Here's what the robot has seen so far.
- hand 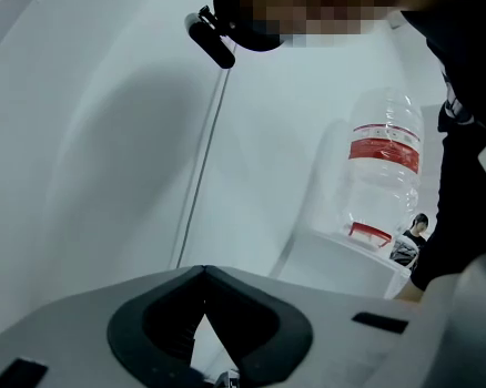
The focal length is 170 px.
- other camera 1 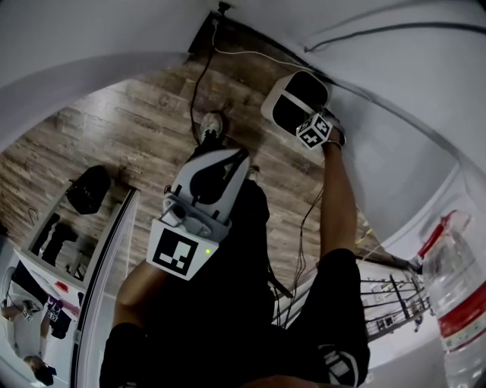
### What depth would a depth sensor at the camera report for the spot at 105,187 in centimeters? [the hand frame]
The depth is 25.2 cm.

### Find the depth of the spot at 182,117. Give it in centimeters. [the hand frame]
30.5 cm.

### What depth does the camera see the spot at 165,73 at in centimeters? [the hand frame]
Its depth is about 27.2 cm.

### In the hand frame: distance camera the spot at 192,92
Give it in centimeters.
Around 30.5 cm.

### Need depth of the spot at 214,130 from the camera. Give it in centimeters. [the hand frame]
Close to 34.0 cm.

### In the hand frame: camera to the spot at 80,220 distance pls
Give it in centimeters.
It's roughly 23.3 cm from the lens.

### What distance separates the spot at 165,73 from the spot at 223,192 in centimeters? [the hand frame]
28.6 cm or so.

